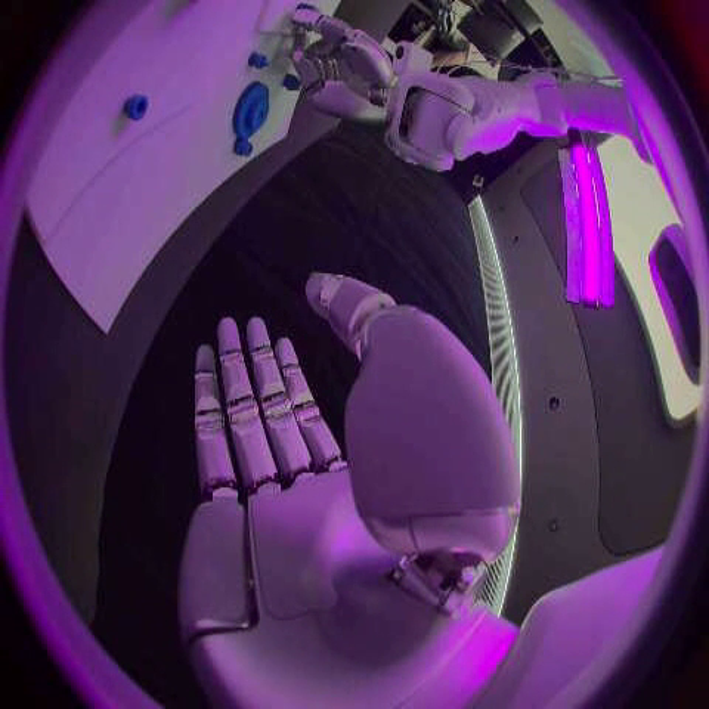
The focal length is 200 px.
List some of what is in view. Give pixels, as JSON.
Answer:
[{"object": "open palm", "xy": [282, 460]}, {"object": "board", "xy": [105, 164]}]

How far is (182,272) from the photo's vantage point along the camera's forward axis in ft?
0.72
